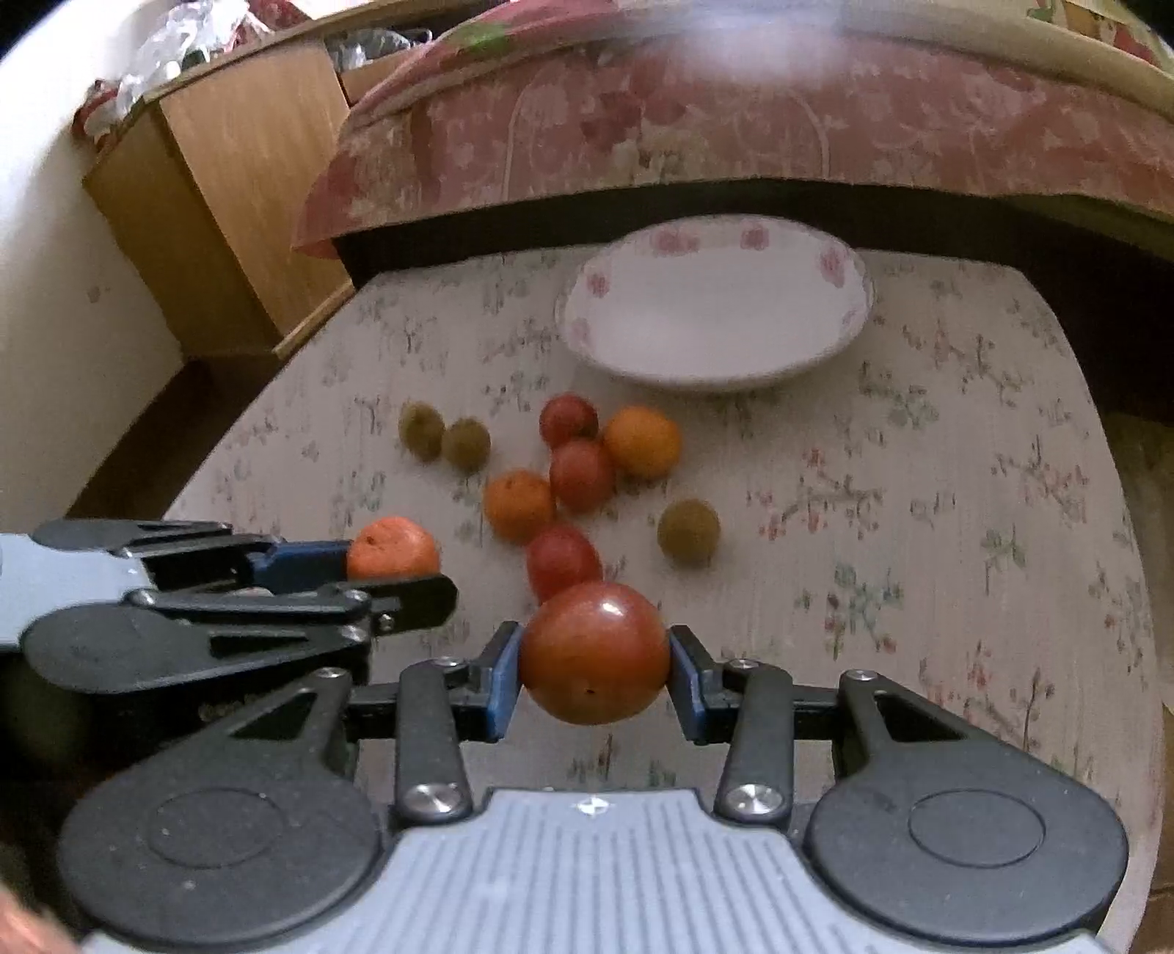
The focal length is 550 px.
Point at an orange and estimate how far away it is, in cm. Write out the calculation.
Pixel: (642, 439)
Edges: (606, 425), (679, 458)
Apparent size = sqrt((679 - 606)^2 + (458 - 425)^2) = 80 px
Actual size ≈ 3.5 cm
Distance = focal length * actual size / apparent size = 550 * 3.5 / 80 = 24.1 cm
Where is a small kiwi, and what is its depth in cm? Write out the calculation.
Pixel: (690, 528)
Edges: (678, 563), (699, 499)
Apparent size = sqrt((699 - 678)^2 + (563 - 499)^2) = 67 px
Actual size ≈ 2.6 cm
Distance = focal length * actual size / apparent size = 550 * 2.6 / 67 = 21.3 cm
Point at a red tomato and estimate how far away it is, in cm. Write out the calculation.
Pixel: (593, 660)
Edges: (520, 653), (669, 653)
Apparent size = 669 - 520 = 149 px
Actual size ≈ 3.5 cm
Distance = focal length * actual size / apparent size = 550 * 3.5 / 149 = 12.9 cm
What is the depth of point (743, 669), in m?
0.100
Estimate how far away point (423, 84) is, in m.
0.343
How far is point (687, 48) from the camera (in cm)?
27.3
